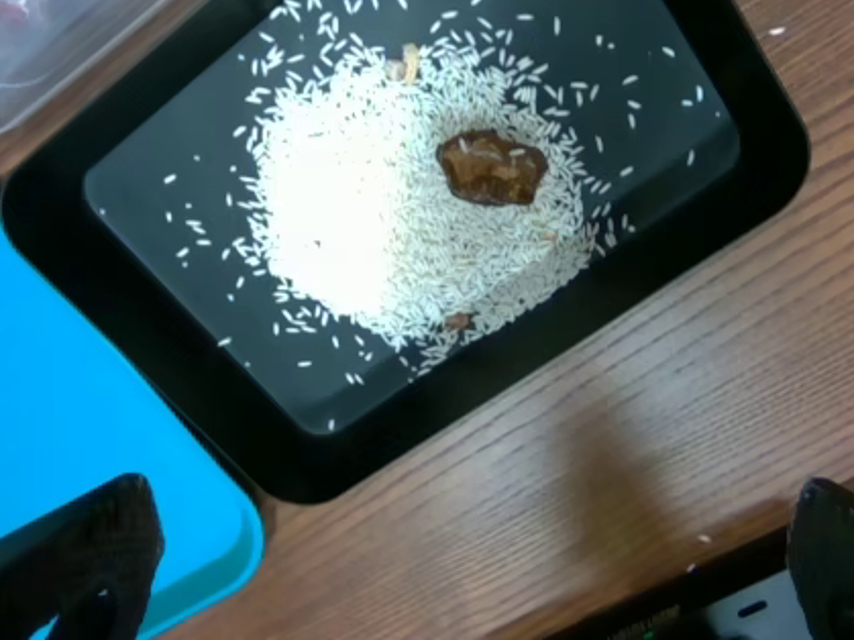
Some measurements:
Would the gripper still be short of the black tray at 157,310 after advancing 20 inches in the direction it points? No.
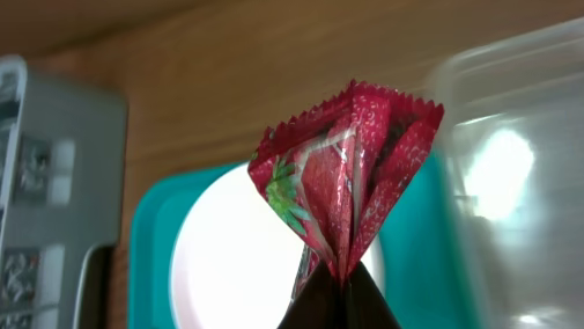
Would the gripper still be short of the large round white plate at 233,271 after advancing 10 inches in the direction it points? No.
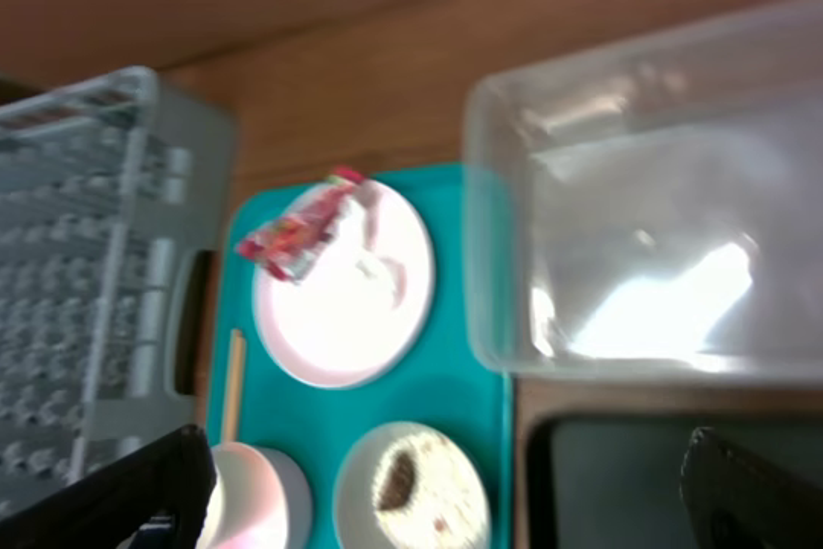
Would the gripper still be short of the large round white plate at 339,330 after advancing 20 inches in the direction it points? No.
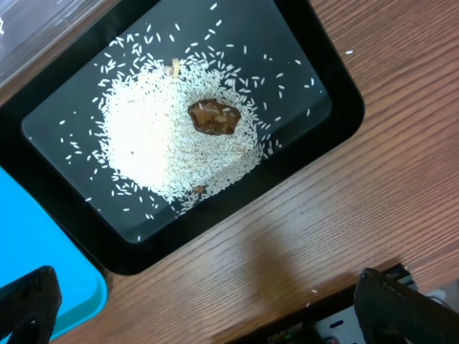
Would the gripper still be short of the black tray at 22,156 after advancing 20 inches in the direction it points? No.
